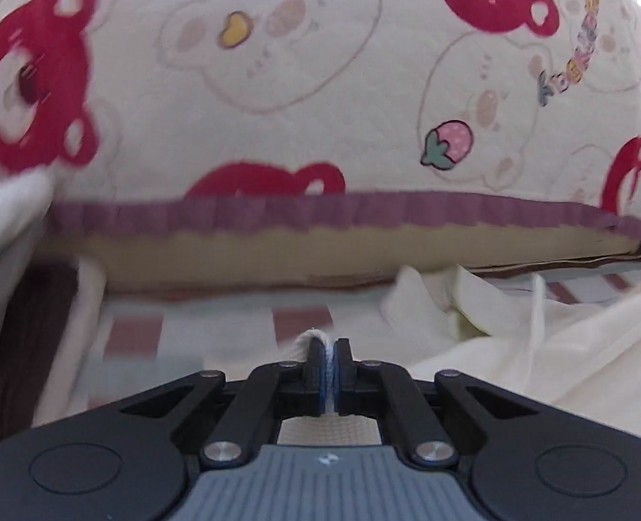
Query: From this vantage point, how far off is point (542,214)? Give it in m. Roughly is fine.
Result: ~0.51m
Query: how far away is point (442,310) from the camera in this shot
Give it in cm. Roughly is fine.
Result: ~42cm
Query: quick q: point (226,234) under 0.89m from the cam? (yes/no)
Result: yes
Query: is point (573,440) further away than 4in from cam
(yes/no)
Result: no
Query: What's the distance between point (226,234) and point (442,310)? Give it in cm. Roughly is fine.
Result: ~28cm
